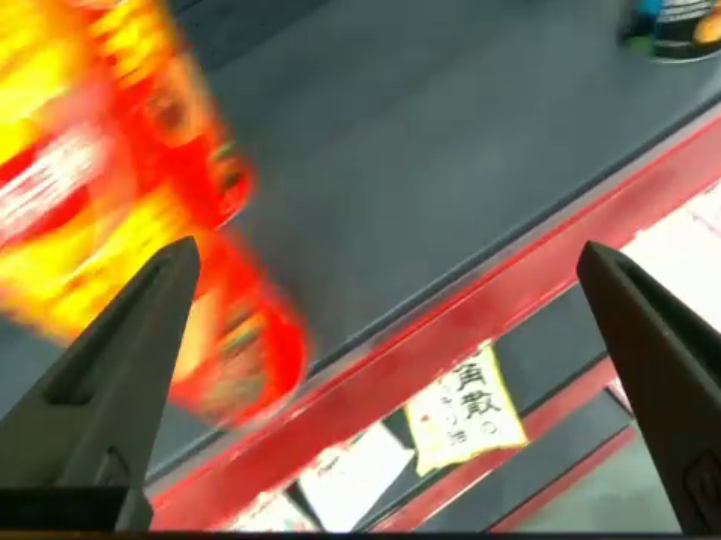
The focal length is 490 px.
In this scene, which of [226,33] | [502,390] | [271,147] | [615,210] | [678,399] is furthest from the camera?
[502,390]

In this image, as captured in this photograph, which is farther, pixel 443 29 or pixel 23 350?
pixel 443 29

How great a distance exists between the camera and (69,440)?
0.070 metres

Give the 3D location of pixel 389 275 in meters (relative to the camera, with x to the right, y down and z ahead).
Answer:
(0.015, 0.003, 0.260)

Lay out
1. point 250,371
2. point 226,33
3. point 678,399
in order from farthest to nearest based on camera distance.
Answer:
point 226,33
point 250,371
point 678,399

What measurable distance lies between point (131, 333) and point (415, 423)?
55.7 centimetres

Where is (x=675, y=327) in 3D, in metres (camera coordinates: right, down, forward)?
(0.063, 0.012, 0.098)

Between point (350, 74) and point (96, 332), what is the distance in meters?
0.334

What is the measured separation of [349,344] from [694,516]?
0.173 m

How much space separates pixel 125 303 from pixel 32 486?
0.040 metres

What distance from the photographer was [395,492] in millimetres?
589

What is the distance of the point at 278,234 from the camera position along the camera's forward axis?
0.301 m

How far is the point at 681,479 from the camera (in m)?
0.087

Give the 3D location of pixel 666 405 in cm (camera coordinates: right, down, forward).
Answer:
(5.7, 2.5, 9.1)

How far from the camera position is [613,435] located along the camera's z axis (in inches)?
36.74

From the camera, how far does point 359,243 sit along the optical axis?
278mm

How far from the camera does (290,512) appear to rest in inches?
22.94

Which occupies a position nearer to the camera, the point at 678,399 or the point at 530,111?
the point at 678,399

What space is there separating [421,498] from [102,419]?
1.925ft

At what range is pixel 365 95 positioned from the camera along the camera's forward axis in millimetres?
358

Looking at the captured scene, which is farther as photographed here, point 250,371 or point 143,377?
point 250,371

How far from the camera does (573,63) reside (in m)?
0.316

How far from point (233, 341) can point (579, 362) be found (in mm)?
544
